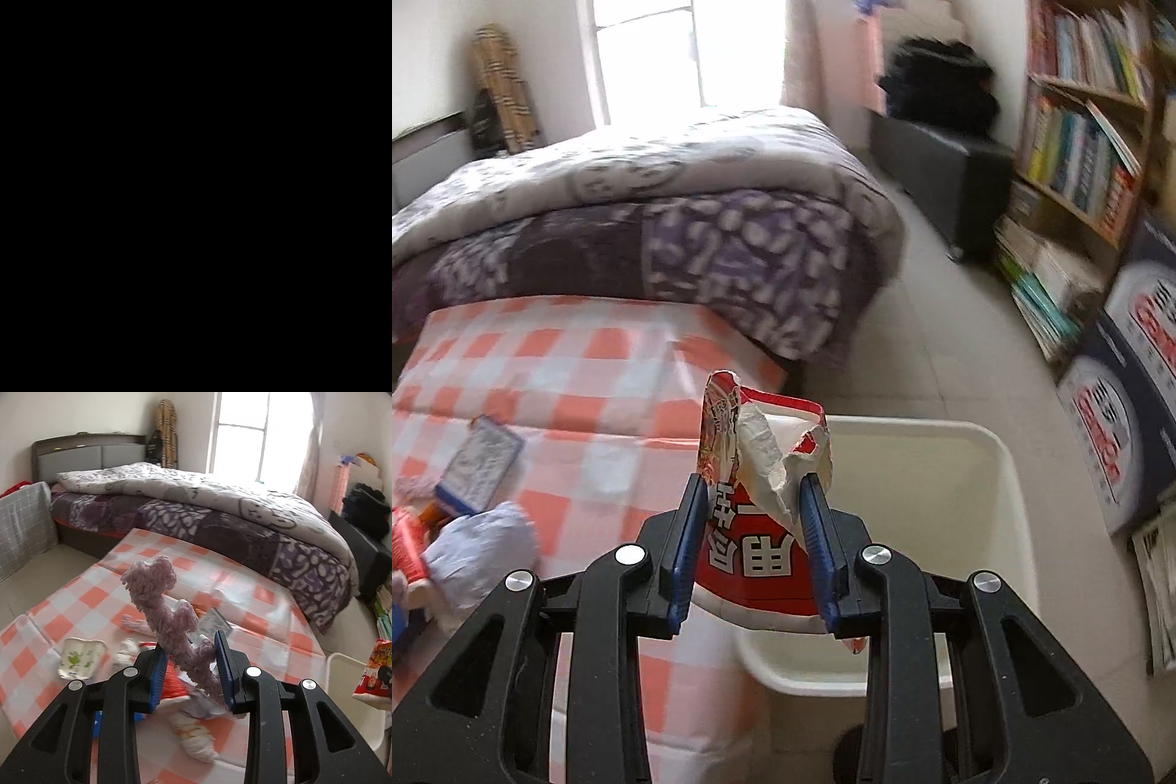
> Distance to the white bin at (997, 483) exceeds distance to the torn red snack wrapper at (761, 483) by how much? Roughly is fine.
Around 19 cm deeper.
> Find how much deeper pixel (767, 75) is than pixel (658, 625) in this image. Roughly is fine.
Pixel (767, 75) is farther by 167 cm.
> which is deeper pixel (448, 475) or pixel (756, 121)
Pixel (756, 121) is the more distant one.
> For this image, is pixel (914, 117) less than 200 cm away from the camera? Answer yes or no.
Yes
> Depth reading at pixel (986, 464)? Roughly is fine.
I'd say 31 cm.
